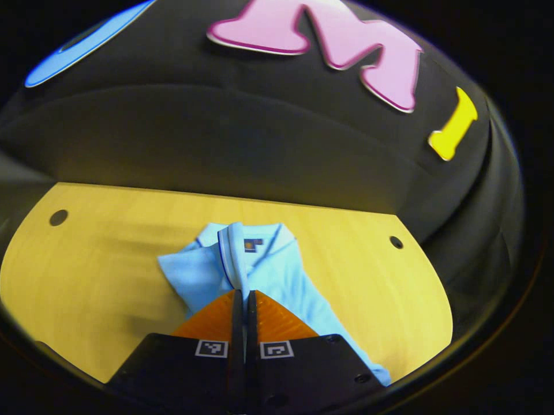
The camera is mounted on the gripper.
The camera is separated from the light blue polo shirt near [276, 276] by 26 centimetres.
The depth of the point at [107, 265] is 18 centimetres.
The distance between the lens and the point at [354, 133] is 27 centimetres.
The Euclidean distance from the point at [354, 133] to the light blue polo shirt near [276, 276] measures 29 centimetres.
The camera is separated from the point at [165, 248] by 24 centimetres.
